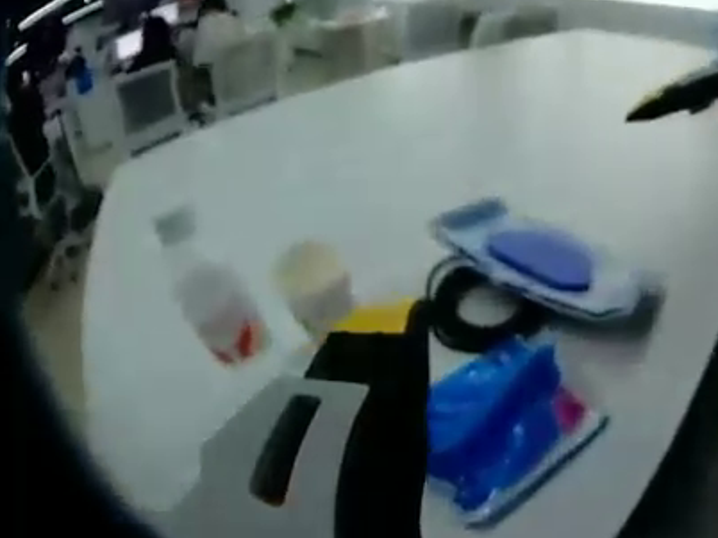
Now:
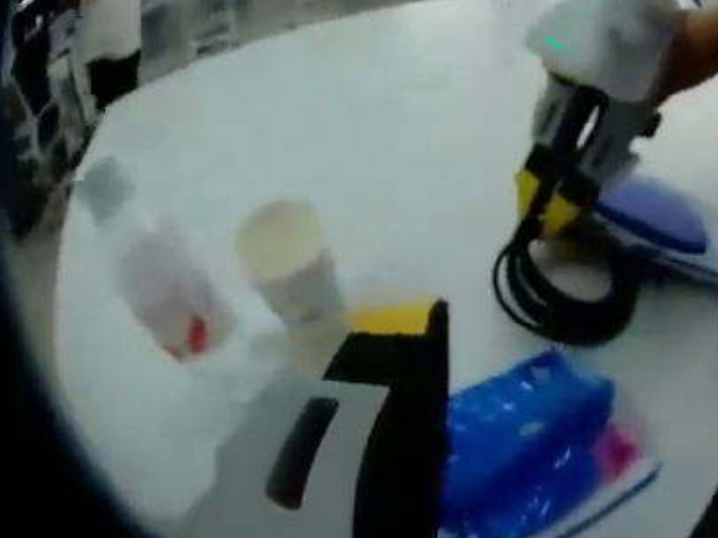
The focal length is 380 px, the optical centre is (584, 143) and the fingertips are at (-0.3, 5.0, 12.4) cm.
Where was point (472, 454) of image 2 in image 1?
[452, 415]
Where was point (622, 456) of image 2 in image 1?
[575, 412]
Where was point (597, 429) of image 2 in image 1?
[551, 391]
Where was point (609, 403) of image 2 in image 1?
[557, 364]
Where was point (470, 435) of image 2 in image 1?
[451, 402]
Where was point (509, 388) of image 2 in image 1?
[481, 367]
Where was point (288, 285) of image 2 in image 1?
[317, 305]
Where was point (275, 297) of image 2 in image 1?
[306, 314]
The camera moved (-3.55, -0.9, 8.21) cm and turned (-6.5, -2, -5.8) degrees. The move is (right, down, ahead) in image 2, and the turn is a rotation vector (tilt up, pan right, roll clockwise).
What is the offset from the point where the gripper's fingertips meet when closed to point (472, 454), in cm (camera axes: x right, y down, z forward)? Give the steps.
In image 1: (452, 415)
Lens distortion: too large to triangulate
Depth by eye ≈ 13.5 cm
Right of the camera ≈ -5.6 cm
Down from the camera ≈ 15.5 cm
Offset = (right, down, depth) − fingertips = (-5.6, 15.5, 13.5) − (-0.3, 5.0, 12.4) = (-5.3, 10.5, 1.1) cm
Would the fingertips close on that exact spot? no
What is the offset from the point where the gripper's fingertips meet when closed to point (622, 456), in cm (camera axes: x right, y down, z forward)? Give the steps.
In image 1: (575, 412)
Lens distortion: too large to triangulate
Depth by eye ≈ 15.6 cm
Right of the camera ≈ 2.1 cm
Down from the camera ≈ 17.4 cm
Offset = (right, down, depth) − fingertips = (2.1, 17.4, 15.6) − (-0.3, 5.0, 12.4) = (2.4, 12.4, 3.2) cm
Would the fingertips close on that exact spot? no
